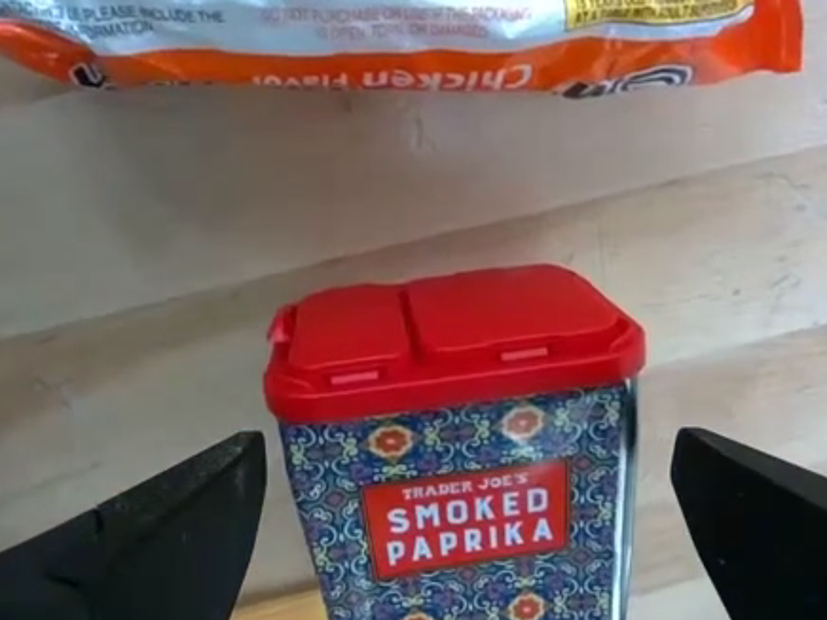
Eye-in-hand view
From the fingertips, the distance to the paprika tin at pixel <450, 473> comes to 0.2 inches.
